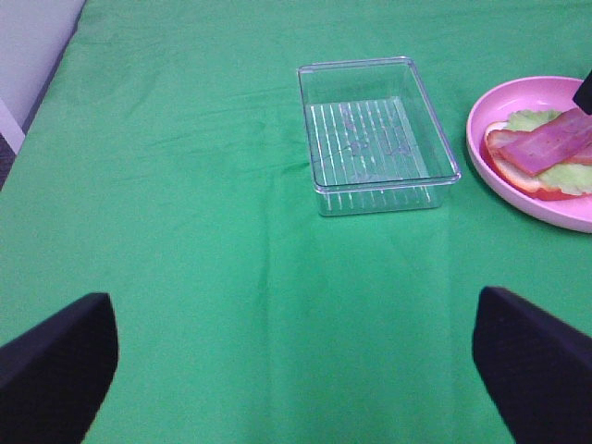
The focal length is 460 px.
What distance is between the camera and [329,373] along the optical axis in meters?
0.35

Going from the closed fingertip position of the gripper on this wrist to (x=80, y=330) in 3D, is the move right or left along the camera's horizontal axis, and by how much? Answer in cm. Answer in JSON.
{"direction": "left", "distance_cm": 4.7}

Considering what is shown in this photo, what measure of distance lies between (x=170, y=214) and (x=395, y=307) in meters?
0.23

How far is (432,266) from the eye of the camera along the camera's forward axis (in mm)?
408

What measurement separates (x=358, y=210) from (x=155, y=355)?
22.1 cm

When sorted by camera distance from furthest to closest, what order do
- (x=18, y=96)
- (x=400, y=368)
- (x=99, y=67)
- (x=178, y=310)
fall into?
(x=99, y=67)
(x=18, y=96)
(x=178, y=310)
(x=400, y=368)

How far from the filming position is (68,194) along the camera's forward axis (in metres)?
0.47

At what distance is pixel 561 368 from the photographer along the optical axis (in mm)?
87

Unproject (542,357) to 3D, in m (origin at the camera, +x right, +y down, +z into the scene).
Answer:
(0.050, 0.031, 0.093)

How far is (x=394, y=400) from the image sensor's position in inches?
13.29

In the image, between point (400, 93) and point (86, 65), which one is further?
point (86, 65)

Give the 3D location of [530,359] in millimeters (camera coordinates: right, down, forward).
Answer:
(50, 33, 97)

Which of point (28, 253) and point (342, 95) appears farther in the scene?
point (342, 95)

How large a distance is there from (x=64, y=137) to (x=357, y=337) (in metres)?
0.40

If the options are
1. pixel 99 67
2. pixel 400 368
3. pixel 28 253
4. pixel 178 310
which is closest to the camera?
pixel 400 368

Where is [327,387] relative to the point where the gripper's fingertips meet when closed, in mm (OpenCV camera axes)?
(26, 108, 224)

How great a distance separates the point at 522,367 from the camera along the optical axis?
10.0 cm

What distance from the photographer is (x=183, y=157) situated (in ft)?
1.65

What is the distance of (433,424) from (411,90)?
0.34 m

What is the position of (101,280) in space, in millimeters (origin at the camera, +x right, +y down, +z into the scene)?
(-171, 70, 408)

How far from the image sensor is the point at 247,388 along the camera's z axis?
0.35m

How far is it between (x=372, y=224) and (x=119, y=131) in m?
0.31

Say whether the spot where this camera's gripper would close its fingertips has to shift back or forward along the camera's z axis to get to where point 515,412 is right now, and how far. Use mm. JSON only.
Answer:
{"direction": "back", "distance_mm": 17}

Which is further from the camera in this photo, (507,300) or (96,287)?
(96,287)

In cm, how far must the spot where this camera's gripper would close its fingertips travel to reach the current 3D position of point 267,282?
28.5

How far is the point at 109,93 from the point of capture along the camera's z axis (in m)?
0.58

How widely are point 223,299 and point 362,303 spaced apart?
0.389 ft
